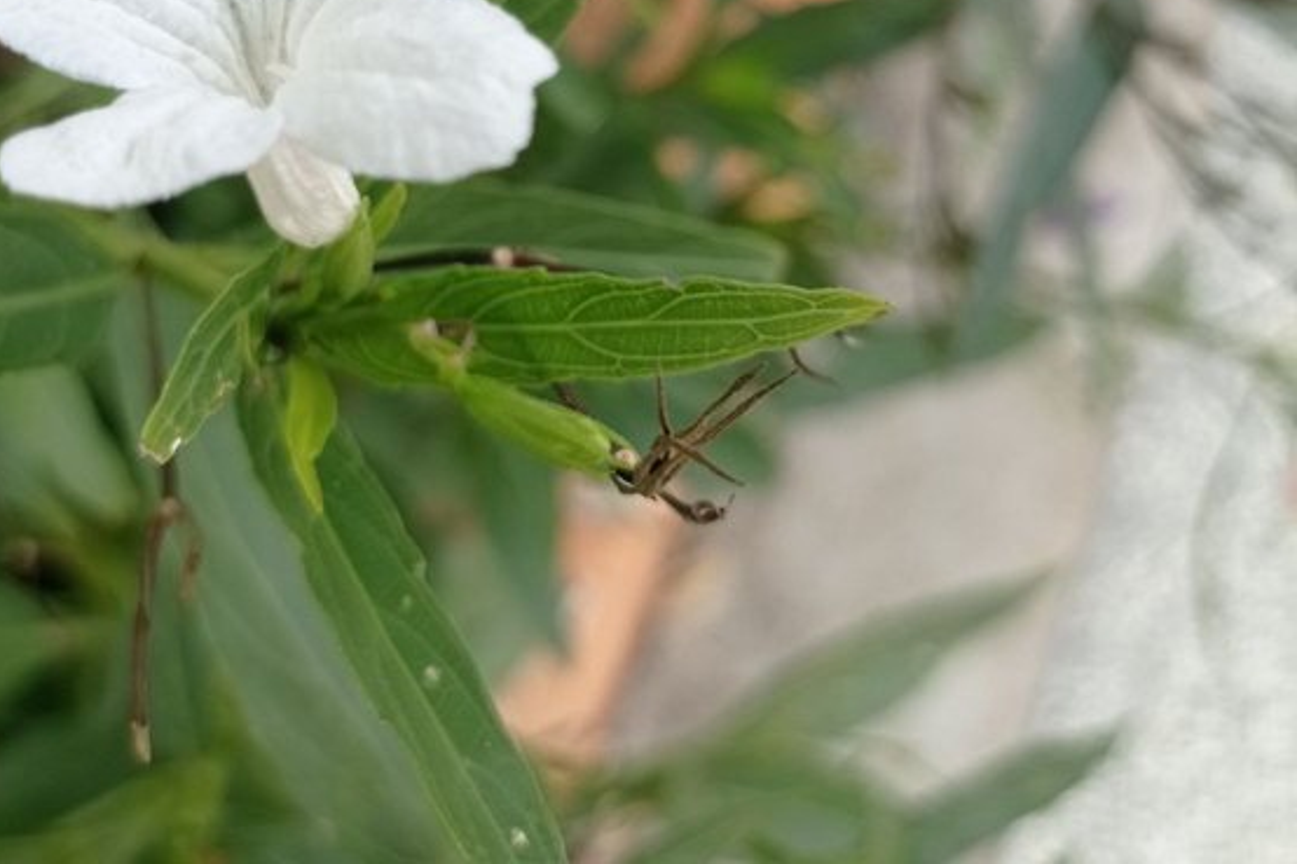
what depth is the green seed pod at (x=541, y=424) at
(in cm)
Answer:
22.2
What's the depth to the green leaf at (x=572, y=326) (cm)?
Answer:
22.5
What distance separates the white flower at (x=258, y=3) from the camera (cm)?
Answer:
22.4
